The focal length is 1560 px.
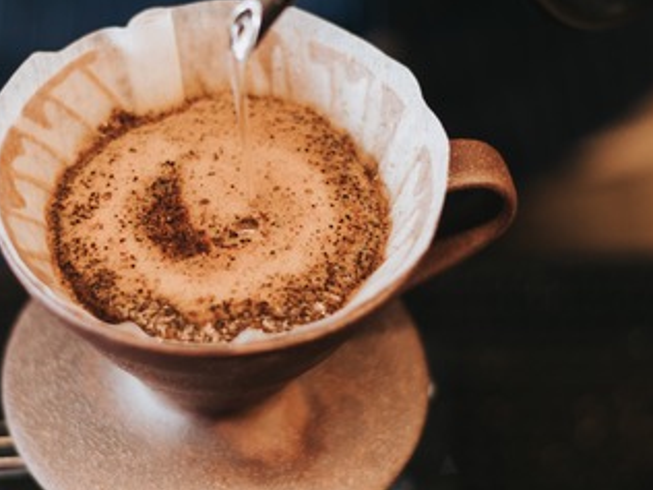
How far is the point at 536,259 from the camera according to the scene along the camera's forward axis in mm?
1018

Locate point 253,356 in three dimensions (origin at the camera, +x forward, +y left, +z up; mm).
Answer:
(502, 24, -36)

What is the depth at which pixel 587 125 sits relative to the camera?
1.30 metres

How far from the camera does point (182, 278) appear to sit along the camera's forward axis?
0.56m

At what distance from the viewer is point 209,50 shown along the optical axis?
57cm

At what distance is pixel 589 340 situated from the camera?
3.21 ft

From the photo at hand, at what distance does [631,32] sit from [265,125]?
712 mm

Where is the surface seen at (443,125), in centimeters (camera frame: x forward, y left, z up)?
(54, -4, 4)

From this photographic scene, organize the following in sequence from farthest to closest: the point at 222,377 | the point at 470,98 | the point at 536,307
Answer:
the point at 470,98 → the point at 536,307 → the point at 222,377

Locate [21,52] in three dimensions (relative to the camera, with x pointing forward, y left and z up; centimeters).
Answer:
(121, 24, 15)

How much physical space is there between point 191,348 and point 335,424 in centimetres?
15

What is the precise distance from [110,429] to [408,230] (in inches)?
6.2

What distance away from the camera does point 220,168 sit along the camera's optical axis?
1.90 ft

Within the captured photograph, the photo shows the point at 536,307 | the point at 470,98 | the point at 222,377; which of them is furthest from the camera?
the point at 470,98

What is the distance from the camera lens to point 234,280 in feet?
1.83

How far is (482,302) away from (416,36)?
29 centimetres

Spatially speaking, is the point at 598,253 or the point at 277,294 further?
the point at 598,253

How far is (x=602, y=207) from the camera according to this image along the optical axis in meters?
1.42

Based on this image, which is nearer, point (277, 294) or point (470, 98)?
point (277, 294)

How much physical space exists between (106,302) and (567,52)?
0.77 m

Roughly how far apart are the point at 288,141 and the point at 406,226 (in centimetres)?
7

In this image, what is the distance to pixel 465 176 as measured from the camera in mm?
531

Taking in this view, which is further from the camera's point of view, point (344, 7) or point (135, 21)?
point (344, 7)
